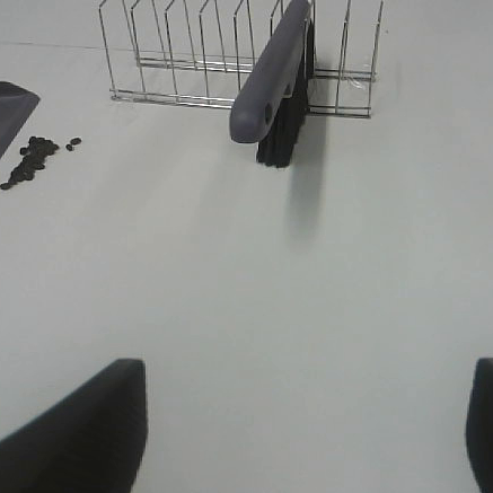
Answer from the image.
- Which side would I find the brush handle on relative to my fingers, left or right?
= left
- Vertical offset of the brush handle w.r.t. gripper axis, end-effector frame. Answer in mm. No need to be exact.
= up: 40
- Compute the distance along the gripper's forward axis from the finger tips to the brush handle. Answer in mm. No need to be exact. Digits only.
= 363
